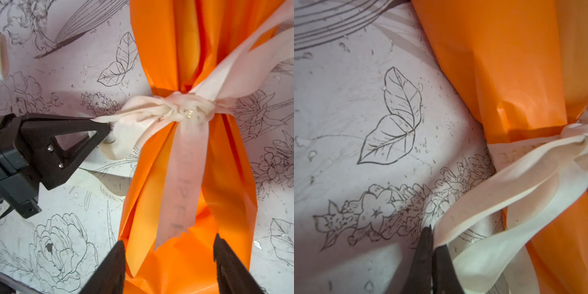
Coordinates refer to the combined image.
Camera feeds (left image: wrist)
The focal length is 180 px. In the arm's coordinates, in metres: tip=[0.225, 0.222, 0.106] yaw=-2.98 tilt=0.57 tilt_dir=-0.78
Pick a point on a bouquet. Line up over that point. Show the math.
Bouquet: at (167, 39)
Going straight down, the gripper lands at: (173, 240)
Gap right in the picture ≈ -0.009 m
Gap up in the picture ≈ 0.120 m
Picture right, in the arm's axes = (cos(yaw), sin(yaw)) = (cos(-2.98), sin(-2.98)) = (-0.987, -0.161)
Picture up, in the arm's axes = (-sin(yaw), cos(yaw)) = (0.161, -0.987)
Move = gap right * picture right + gap up * picture up = -0.009 * (-0.987, -0.161) + 0.120 * (0.161, -0.987) = (0.028, -0.117) m
Target = tip + move = (0.225, 0.222) + (0.028, -0.117) = (0.253, 0.105) m
Length of the move = sqrt(0.028^2 + (-0.117)^2) = 0.120 m
Lined up already (within 0.02 m)? 0.120 >= 0.02, so no
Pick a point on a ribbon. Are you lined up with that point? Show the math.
Ribbon: at (191, 160)
Going straight down, the gripper lands at: (173, 240)
Gap right in the picture ≈ 0.007 m
Gap up in the picture ≈ 0.044 m
Picture right, in the arm's axes = (cos(yaw), sin(yaw)) = (cos(-2.98), sin(-2.98)) = (-0.987, -0.161)
Picture up, in the arm's axes = (-sin(yaw), cos(yaw)) = (0.161, -0.987)
Move = gap right * picture right + gap up * picture up = 0.007 * (-0.987, -0.161) + 0.044 * (0.161, -0.987) = (0.000, -0.045) m
Target = tip + move = (0.225, 0.222) + (0.000, -0.045) = (0.225, 0.177) m
Length of the move = sqrt(0.000^2 + (-0.045)^2) = 0.045 m
Lined up (within 0.02 m)? 0.045 >= 0.02, so no
